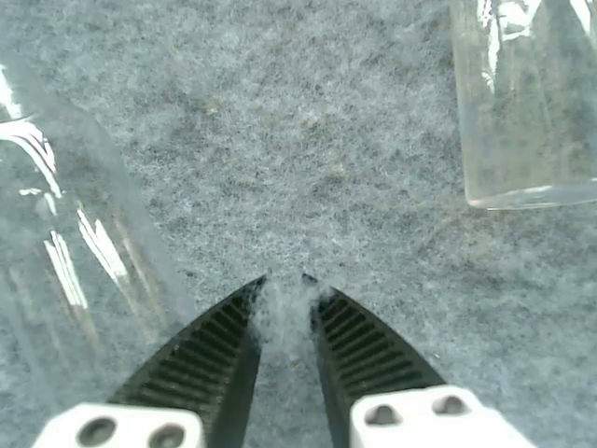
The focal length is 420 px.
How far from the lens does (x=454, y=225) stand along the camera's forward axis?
13.5 cm

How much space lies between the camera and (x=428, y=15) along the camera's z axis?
141 millimetres

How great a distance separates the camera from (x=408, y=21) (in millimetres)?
141

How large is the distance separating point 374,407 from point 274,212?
0.08 metres

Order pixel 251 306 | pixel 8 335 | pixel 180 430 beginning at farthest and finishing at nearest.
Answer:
1. pixel 8 335
2. pixel 251 306
3. pixel 180 430

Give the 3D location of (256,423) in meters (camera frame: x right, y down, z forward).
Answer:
(-0.013, 0.062, 0.132)

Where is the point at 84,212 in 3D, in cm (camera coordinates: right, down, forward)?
(-7.1, -0.4, 14.0)

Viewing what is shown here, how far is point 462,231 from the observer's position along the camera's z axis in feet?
0.44

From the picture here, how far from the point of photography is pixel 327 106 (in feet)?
0.46

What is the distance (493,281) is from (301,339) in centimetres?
6.3

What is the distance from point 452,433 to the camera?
6.9 cm

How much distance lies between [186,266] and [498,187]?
4.10 inches

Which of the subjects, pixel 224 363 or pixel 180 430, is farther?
pixel 224 363

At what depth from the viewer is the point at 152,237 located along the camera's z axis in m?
0.14

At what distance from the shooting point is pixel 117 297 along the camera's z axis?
13.7 centimetres

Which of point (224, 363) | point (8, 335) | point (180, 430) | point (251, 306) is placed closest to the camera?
point (180, 430)

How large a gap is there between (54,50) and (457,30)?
13.7 centimetres

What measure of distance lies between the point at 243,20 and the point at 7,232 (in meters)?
0.11

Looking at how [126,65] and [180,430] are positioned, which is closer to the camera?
[180,430]

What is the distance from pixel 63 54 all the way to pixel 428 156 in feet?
0.42

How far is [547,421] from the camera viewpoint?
0.13m

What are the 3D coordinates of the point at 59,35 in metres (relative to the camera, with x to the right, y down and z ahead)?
(-0.082, -0.065, 0.145)

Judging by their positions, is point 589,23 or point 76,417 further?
point 589,23
